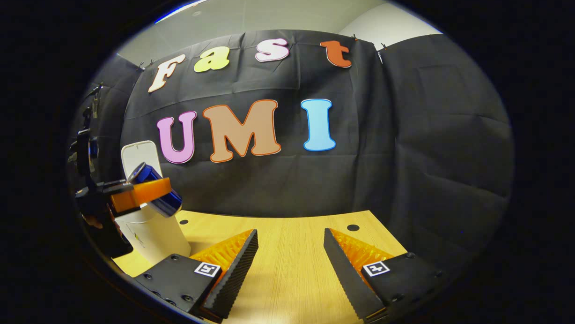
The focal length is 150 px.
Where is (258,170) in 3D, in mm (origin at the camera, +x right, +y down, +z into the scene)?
(-137, 46, 729)

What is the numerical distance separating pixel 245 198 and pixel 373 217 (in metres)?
0.667

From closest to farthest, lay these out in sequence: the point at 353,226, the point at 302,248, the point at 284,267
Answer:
the point at 284,267 → the point at 302,248 → the point at 353,226

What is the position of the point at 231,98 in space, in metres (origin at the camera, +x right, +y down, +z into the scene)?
(-0.282, -0.375, 0.689)

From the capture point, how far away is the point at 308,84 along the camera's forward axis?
0.688m

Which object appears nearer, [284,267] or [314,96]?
[284,267]

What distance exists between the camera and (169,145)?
691 mm

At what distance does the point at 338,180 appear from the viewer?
28.86 inches

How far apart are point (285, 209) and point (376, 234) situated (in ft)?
1.525

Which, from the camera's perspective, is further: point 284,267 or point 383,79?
point 383,79

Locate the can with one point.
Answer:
[168, 203]

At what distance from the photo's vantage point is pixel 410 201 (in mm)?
611

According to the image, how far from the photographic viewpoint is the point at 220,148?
71.4 cm

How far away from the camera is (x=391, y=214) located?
738mm

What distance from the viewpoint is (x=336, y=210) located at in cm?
75.1

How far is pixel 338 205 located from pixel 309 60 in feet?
2.984

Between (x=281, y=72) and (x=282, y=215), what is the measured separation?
84.3cm

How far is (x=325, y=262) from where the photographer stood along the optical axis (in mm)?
390

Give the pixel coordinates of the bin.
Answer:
(154, 234)
